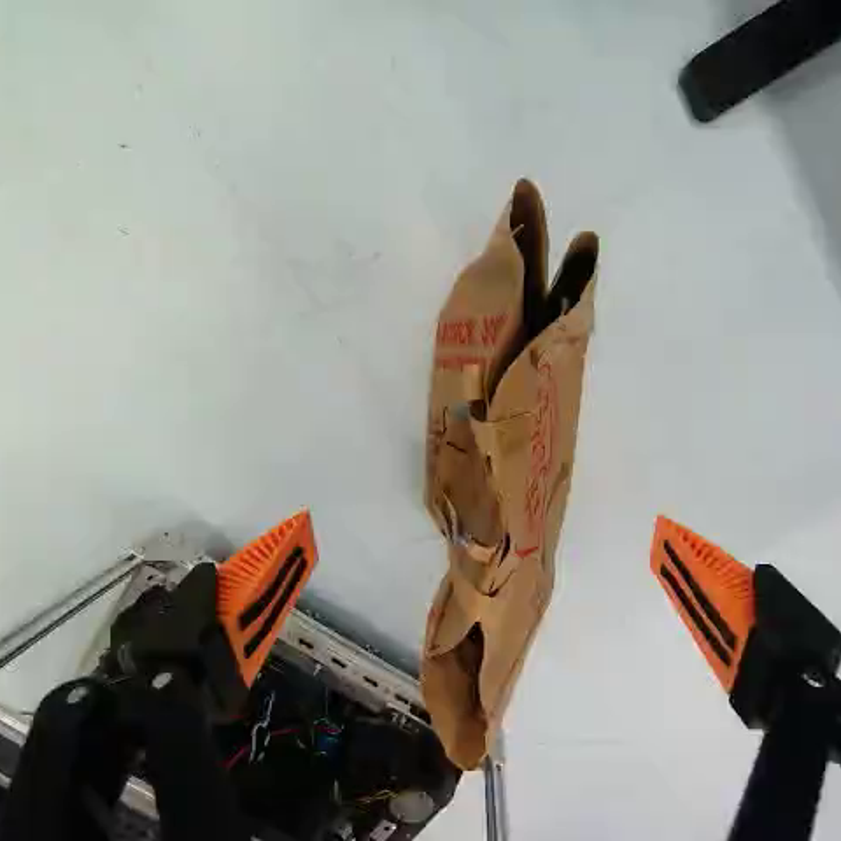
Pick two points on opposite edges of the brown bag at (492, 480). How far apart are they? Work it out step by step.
Actual size ≈ 37.9 cm
Edge pixels: (453, 759), (534, 187)
Apparent size = sqrt((534 - 453)^2 + (759 - 187)^2) = 578 px
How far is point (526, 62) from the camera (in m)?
0.470
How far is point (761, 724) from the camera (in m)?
0.111
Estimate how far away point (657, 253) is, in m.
0.522
